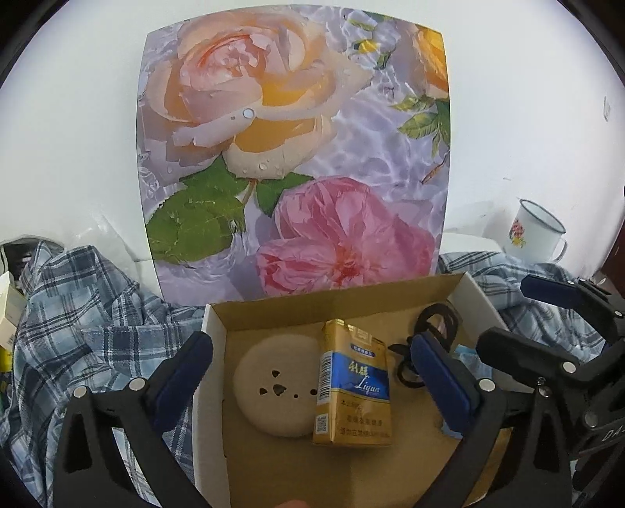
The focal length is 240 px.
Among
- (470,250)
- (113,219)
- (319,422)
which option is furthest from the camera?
(470,250)

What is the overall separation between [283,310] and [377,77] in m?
0.22

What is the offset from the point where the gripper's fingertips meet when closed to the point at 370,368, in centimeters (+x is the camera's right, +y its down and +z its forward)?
(4.1, 3.9, 2.4)

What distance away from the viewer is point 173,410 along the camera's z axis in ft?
0.21

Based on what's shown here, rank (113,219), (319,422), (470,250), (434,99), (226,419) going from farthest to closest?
(470,250) > (113,219) > (434,99) > (226,419) > (319,422)

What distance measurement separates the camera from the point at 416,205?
0.681 ft

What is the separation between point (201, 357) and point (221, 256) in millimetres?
129

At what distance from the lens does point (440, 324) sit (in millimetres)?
195

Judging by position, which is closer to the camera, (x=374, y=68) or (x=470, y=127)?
(x=374, y=68)

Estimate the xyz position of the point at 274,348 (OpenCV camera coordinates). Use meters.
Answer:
(-0.029, 0.064, 0.172)

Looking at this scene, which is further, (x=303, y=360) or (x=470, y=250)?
(x=470, y=250)

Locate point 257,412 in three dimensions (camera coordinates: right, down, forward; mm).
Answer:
(-37, 100, 137)

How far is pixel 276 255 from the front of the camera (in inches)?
8.40

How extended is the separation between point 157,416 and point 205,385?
0.284 feet

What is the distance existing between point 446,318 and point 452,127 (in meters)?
0.26

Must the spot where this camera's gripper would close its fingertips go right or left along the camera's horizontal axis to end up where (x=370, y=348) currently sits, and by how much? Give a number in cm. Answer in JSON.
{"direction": "right", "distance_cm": 4.3}

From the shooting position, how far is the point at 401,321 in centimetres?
20.8

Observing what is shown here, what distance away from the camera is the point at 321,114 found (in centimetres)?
16.7

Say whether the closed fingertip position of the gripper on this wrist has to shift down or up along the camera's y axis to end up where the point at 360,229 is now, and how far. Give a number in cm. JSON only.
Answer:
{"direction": "up", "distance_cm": 6.6}

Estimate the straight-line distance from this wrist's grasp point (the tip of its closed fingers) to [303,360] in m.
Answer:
0.05

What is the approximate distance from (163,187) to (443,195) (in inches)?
10.37

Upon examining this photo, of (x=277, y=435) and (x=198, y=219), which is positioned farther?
(x=198, y=219)

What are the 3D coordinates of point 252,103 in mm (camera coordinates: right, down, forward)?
(-48, -128, 157)

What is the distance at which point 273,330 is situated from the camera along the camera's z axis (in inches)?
7.77

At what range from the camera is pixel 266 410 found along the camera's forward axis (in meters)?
0.14

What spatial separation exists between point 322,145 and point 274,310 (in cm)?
13.9

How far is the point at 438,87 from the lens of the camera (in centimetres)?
16.0
